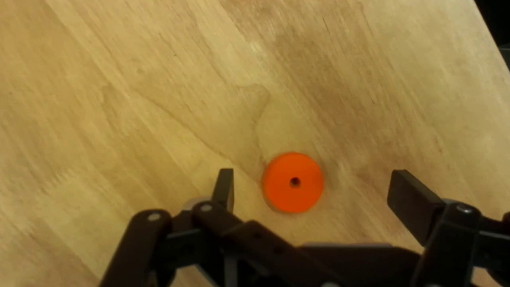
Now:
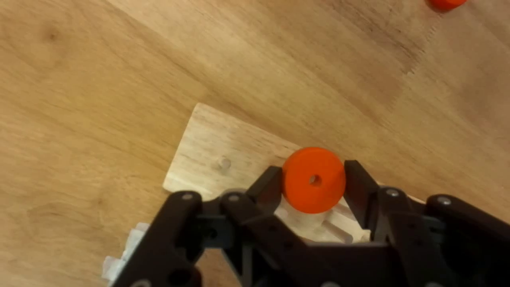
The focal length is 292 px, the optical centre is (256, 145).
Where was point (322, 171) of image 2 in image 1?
moved
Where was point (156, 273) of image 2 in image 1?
on the gripper
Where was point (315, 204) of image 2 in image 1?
moved
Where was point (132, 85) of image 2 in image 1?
out of view
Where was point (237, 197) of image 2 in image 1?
on the gripper
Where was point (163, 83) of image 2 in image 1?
out of view
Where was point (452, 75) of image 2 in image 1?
out of view
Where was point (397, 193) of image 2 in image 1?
on the gripper
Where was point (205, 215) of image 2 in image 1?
on the gripper
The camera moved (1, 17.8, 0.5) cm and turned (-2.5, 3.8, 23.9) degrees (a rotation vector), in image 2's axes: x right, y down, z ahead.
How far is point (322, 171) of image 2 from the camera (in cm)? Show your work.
Same point in image 1: it moved, so can't triangulate
Depth by eye ≈ 16.0 cm
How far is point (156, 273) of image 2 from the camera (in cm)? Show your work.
Same point in image 1: it moves with the camera, so can't triangulate
Depth by eye ≈ 8.2 cm
